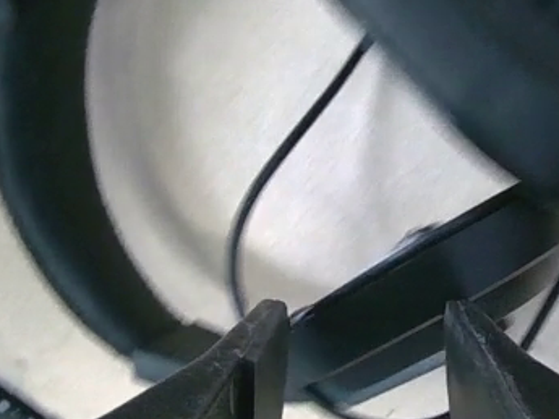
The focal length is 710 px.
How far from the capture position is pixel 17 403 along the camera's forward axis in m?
0.36

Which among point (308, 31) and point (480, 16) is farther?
point (308, 31)

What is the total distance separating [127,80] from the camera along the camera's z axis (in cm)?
26.9

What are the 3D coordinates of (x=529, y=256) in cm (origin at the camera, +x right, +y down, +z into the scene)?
(5.2, 1.0, 14.2)

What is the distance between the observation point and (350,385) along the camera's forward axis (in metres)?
0.17

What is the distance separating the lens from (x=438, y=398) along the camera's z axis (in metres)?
0.23

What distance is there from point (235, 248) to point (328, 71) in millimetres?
74

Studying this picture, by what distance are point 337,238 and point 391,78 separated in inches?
2.22

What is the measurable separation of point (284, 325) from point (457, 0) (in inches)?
2.78

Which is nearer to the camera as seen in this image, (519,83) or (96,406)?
(519,83)

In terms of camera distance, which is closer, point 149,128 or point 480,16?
point 480,16

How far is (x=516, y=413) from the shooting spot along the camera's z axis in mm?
82

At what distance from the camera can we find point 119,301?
235mm

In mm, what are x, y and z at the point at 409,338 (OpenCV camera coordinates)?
(29, 29, 156)

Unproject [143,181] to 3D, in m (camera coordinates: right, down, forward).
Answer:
(-0.050, -0.010, 0.277)

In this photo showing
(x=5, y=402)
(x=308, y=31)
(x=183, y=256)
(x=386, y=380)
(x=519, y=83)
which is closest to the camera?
(x=519, y=83)

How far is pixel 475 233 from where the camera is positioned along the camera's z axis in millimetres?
142

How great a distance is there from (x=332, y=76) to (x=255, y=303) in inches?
3.50

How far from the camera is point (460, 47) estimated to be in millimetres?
133

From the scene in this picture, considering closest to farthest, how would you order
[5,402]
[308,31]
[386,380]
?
[386,380] < [308,31] < [5,402]

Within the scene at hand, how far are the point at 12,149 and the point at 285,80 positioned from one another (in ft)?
0.29

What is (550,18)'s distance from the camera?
137 millimetres

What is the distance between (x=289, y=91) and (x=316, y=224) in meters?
0.04
